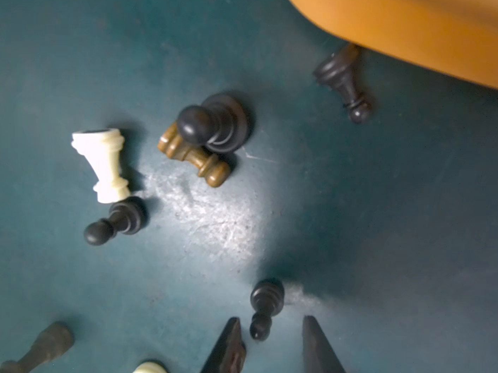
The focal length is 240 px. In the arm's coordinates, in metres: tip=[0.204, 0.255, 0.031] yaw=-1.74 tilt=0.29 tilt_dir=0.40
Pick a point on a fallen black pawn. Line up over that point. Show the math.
Fallen black pawn: at (265, 305)
Going straight down, the gripper lands at: (265, 327)
Error right in the image ~ -0.001 m
Error up in the image ~ 0.003 m
Image right, in the arm's axes = (cos(yaw), sin(yaw)) = (cos(-1.74), sin(-1.74)) = (-0.168, -0.986)
Image up, in the arm's axes = (-sin(yaw), cos(yaw)) = (0.986, -0.168)
Move = error right * image right + error up * image up = -0.001 * (-0.168, -0.986) + 0.003 * (0.986, -0.168) = (0.003, 0.000) m
Goal = tip + move = (0.204, 0.255) + (0.003, 0.000) = (0.207, 0.255) m
Distance to move = sqrt(0.003**2 + 0.000**2) = 0.003 m
Lined up already (within 0.02 m)? 0.003 < 0.02, so yes
